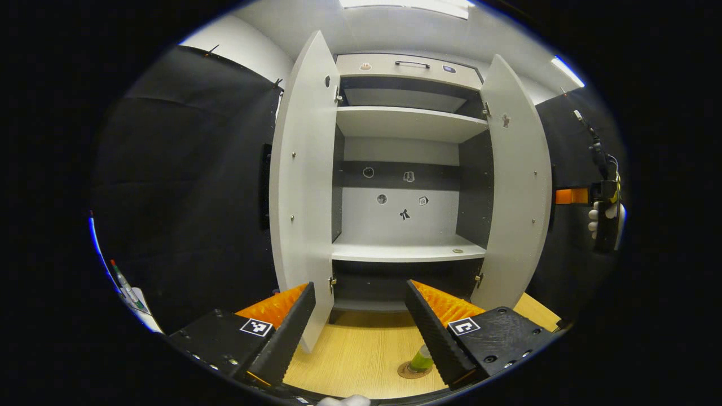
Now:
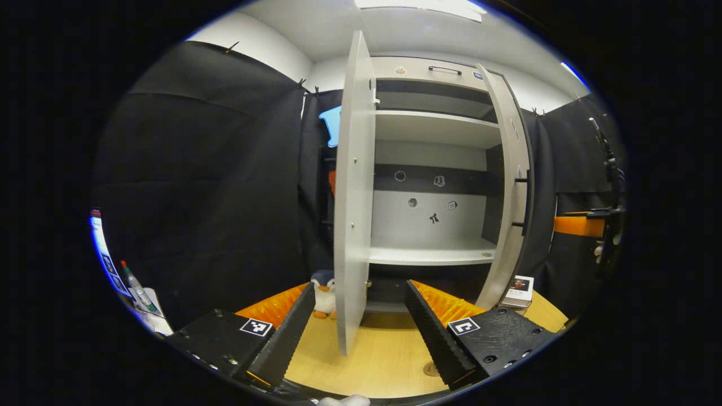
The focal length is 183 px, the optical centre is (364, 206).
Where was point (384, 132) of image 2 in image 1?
[351, 128]
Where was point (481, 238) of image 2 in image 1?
[455, 234]
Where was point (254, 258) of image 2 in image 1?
[231, 258]
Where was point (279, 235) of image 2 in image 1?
[255, 235]
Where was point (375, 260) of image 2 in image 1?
[341, 256]
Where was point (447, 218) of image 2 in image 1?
[418, 214]
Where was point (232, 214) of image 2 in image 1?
[208, 214]
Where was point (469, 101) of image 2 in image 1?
[440, 95]
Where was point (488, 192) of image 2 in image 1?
[460, 187]
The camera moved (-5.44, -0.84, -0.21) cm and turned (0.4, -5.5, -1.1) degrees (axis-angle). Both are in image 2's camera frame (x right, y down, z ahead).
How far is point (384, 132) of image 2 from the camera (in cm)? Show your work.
In image 1: (351, 128)
Lens distortion: too large to triangulate
Estimated depth ≈ 55.6 cm
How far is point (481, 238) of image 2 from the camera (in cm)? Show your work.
In image 1: (455, 234)
Lens distortion: too large to triangulate
Estimated depth ≈ 63.4 cm
